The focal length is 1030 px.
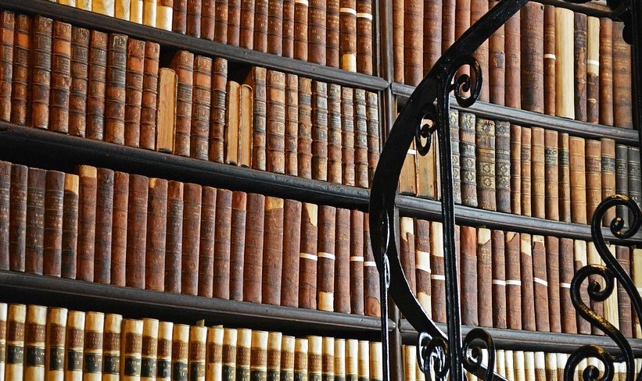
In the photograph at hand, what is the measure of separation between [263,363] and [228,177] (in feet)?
1.50

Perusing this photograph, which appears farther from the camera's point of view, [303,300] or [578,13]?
[578,13]

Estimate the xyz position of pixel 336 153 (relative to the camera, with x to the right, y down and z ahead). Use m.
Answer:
(0.04, -0.09, 2.64)

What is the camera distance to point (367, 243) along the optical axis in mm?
2635

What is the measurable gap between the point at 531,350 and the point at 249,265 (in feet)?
3.09

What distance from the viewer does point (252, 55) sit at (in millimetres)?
2576

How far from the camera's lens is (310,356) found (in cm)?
248

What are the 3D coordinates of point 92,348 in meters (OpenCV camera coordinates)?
(-0.49, 0.34, 2.21)

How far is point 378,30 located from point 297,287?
2.49 feet

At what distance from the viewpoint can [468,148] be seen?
2.82m

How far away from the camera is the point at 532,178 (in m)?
2.92

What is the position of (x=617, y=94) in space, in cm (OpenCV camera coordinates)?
(89, -29, 312)

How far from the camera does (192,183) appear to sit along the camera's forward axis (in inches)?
97.8

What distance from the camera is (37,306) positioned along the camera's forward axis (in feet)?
7.16

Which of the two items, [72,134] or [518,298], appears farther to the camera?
[518,298]

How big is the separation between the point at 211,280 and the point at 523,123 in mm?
1082

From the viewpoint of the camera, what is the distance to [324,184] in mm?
2604

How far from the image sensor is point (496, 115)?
9.44 feet

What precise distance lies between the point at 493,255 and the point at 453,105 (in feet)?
1.39

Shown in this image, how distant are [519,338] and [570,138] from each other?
0.63 metres
